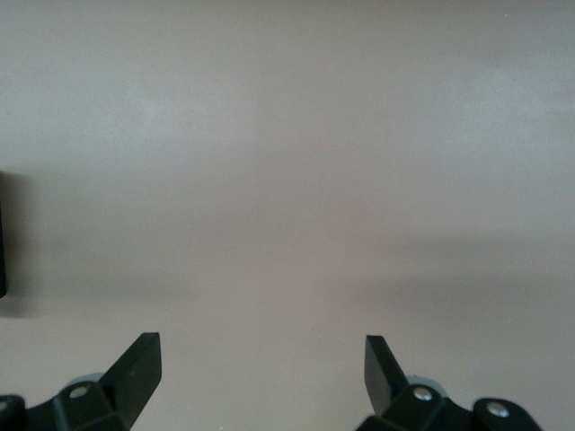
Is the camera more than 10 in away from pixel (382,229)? Yes.
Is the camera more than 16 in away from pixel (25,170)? Yes.
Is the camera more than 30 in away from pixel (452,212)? No.
